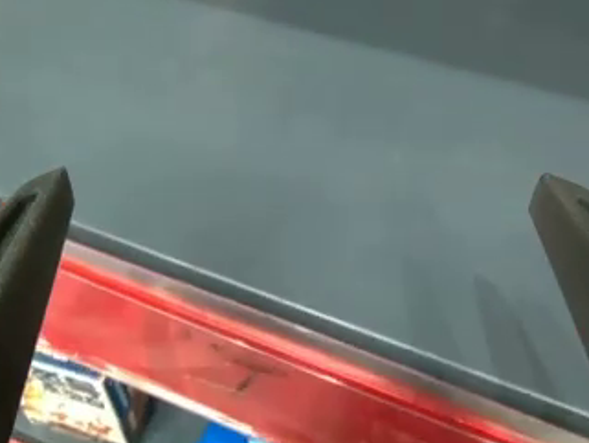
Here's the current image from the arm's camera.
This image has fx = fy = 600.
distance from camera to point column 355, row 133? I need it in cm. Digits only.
23.5
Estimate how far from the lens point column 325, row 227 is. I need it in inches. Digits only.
8.1
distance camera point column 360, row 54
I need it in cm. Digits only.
26.8
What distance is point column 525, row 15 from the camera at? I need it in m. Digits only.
0.295
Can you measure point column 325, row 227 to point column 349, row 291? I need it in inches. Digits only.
1.0
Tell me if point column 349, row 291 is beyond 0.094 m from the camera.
yes
